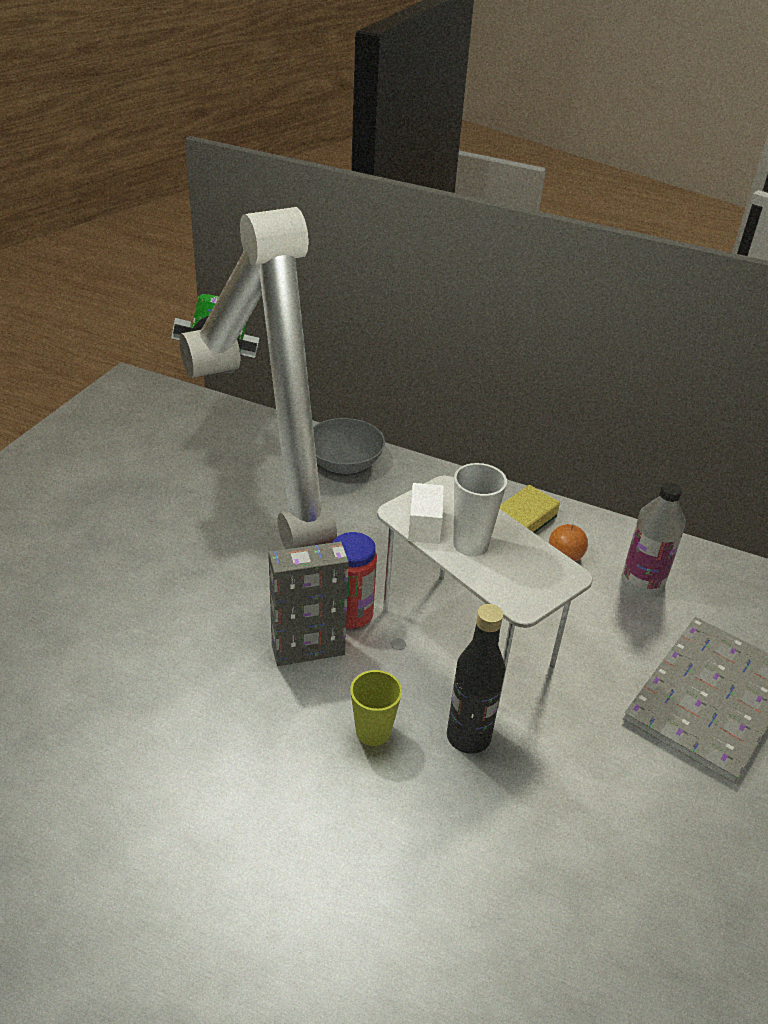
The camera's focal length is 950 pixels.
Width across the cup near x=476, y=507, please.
0.06 m
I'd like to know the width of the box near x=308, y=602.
0.10 m
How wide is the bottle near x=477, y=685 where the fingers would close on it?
0.06 m
